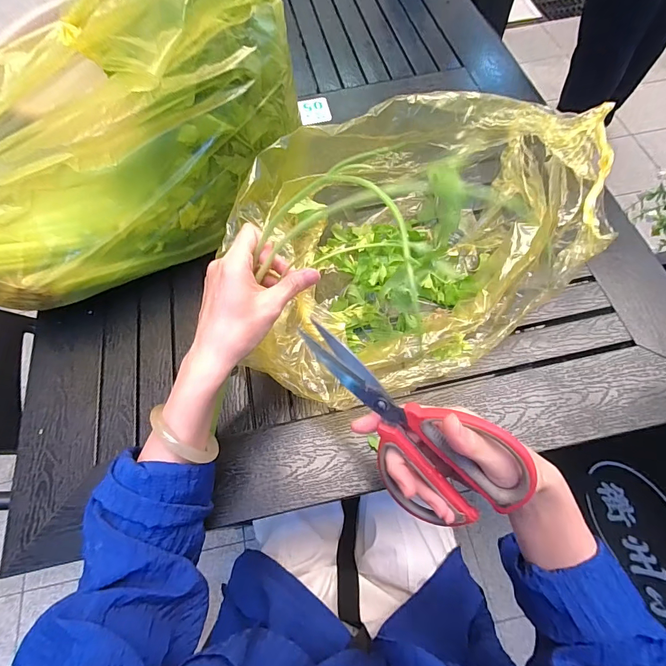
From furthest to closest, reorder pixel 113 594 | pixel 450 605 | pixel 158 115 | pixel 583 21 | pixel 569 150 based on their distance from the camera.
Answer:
pixel 583 21 → pixel 450 605 → pixel 569 150 → pixel 158 115 → pixel 113 594

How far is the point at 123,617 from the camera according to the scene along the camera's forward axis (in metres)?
0.281

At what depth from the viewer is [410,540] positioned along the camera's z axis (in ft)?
1.747

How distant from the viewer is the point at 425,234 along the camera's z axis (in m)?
0.495

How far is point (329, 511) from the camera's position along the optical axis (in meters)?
0.573

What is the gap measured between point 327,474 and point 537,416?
234mm

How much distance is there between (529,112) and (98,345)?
1.838 feet

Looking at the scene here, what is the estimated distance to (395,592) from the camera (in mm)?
521

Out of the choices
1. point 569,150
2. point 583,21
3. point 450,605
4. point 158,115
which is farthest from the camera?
point 583,21

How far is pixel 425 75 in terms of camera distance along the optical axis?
664mm

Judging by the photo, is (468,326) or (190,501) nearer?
(190,501)

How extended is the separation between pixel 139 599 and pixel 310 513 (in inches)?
11.91

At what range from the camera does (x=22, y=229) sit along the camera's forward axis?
397 mm

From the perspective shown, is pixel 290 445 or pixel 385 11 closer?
pixel 290 445

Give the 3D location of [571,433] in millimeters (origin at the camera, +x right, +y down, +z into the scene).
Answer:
(251, 106, 398)

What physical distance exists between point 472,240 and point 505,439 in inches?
12.58

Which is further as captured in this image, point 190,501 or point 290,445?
point 290,445

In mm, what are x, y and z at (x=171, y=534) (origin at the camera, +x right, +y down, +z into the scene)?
(-137, 171, 319)

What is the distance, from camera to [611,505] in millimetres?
764

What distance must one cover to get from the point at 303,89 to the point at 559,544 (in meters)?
0.745

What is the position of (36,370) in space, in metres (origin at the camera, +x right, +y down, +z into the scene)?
(-0.353, 0.045, 0.450)

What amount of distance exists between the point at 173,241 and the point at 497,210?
0.395 m

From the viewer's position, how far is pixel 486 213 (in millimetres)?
471
